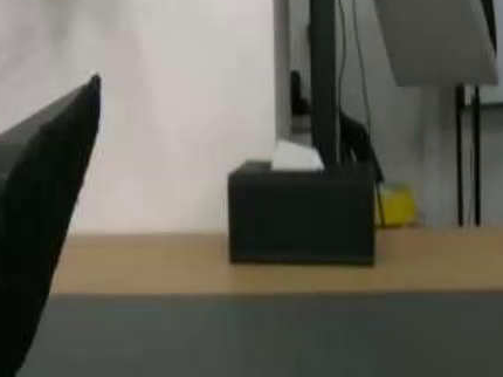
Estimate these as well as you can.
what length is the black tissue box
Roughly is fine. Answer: I'd guess 20 cm.
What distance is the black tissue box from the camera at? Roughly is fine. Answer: 77 cm or so.
